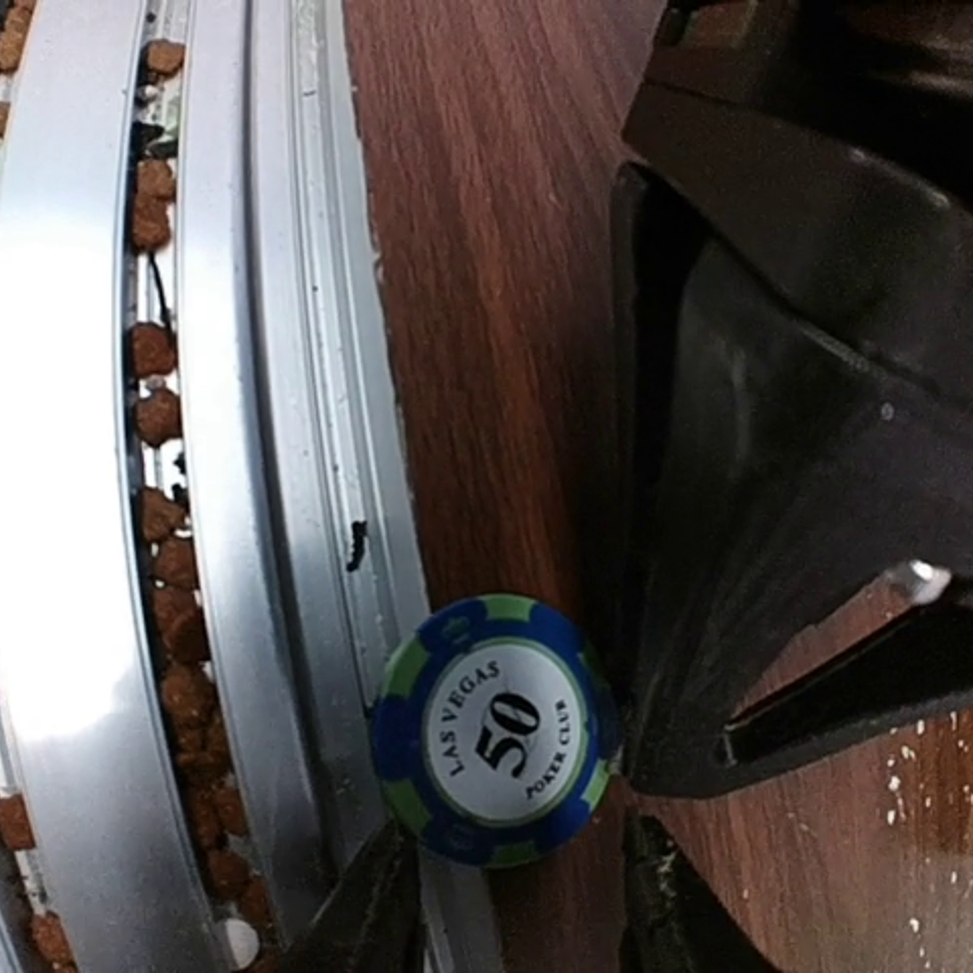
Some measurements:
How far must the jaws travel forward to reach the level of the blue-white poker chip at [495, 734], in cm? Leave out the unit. 0.5
